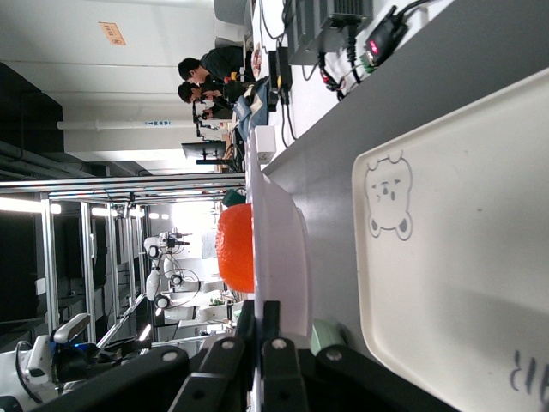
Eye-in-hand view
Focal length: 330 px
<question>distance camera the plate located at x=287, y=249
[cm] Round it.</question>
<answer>17</answer>
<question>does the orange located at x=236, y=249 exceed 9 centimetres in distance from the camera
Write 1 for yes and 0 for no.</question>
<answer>1</answer>
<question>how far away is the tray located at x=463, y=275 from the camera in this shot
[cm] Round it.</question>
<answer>28</answer>
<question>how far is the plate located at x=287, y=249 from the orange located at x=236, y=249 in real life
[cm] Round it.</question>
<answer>6</answer>
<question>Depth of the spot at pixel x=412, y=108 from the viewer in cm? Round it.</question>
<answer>35</answer>
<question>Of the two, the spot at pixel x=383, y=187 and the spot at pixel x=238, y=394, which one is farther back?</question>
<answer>spot at pixel x=383, y=187</answer>
